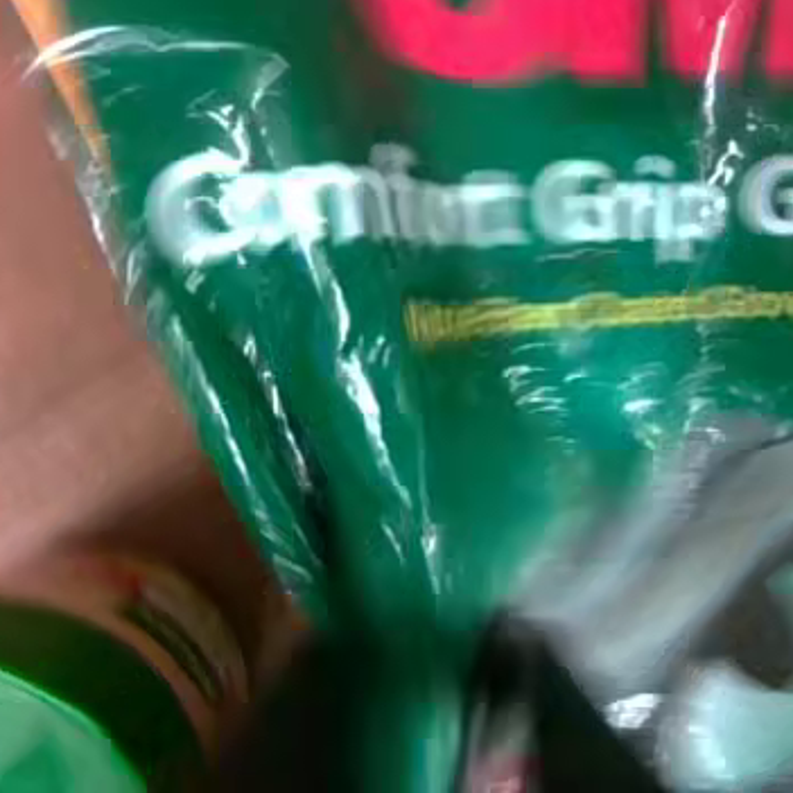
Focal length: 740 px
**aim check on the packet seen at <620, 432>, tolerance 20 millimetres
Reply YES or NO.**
NO.

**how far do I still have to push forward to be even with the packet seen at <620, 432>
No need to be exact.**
3 inches.

